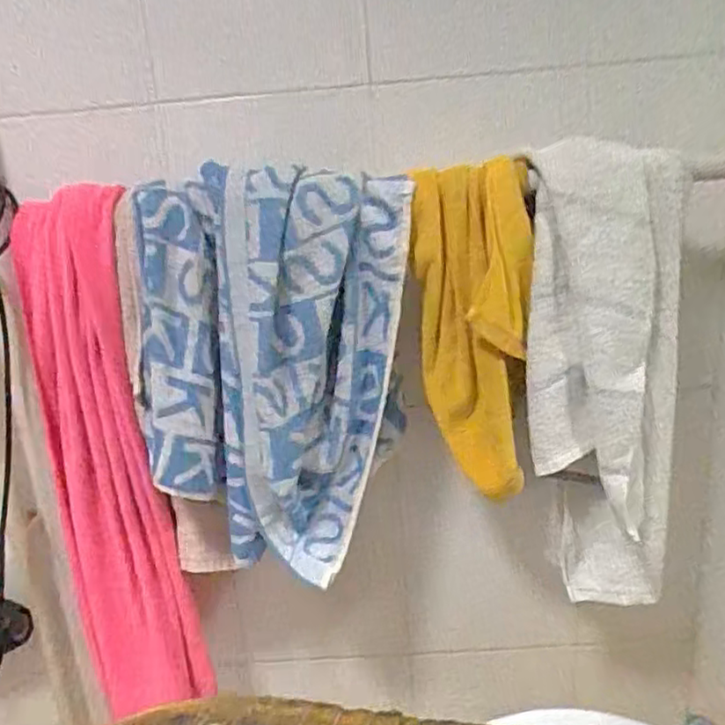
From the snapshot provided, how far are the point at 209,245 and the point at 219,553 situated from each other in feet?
1.144

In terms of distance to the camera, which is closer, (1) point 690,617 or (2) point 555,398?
(2) point 555,398

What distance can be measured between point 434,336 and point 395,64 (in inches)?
10.77

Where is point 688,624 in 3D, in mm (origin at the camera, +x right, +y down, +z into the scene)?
(374, 300, 748)

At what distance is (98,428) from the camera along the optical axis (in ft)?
2.421

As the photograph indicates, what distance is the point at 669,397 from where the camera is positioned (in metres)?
0.676

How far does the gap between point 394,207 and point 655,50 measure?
1.090 feet

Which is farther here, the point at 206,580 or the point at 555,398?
the point at 206,580

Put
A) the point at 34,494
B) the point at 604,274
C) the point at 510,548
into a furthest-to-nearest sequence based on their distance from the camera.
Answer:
the point at 34,494 > the point at 510,548 > the point at 604,274

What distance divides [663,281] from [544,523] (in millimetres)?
289

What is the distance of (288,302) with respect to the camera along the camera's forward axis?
0.659 m

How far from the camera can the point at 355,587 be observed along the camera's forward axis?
2.541ft

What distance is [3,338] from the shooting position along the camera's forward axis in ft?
2.568

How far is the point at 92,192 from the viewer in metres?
0.637

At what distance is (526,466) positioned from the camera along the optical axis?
0.690 metres

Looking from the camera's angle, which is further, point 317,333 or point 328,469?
point 328,469

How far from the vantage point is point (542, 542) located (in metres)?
0.741

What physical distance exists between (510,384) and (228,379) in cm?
29.5

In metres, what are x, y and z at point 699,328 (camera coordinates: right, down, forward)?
(0.408, -0.041, 0.791)

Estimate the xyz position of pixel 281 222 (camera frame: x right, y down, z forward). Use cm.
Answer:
(-7.7, -13.2, 61.6)

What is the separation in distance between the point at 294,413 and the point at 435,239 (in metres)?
0.235

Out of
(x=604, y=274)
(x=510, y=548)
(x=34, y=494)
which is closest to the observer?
(x=604, y=274)

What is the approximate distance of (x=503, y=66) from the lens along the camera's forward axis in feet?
2.430
